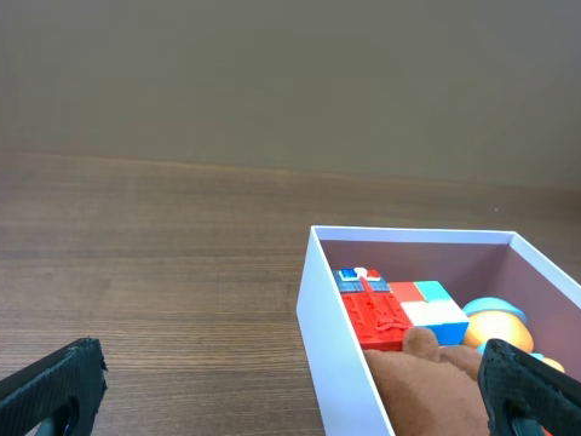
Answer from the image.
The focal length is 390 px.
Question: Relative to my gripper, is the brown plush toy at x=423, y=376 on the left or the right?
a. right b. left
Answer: a.

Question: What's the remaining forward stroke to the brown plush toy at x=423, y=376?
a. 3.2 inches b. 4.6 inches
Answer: a.

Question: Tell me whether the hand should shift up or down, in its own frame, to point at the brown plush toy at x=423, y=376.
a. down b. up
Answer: a.

